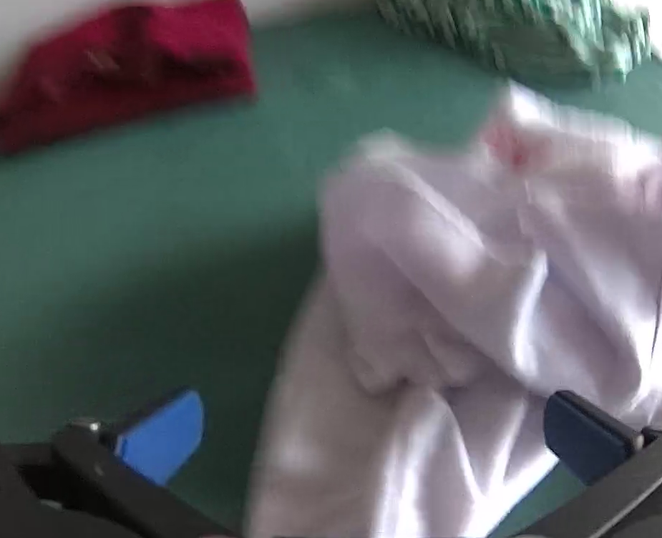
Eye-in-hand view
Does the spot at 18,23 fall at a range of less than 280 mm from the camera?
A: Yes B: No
B: No
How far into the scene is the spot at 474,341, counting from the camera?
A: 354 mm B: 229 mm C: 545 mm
B: 229 mm
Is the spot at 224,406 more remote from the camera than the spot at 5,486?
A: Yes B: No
A: Yes
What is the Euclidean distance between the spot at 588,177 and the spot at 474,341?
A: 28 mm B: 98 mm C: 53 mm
B: 98 mm
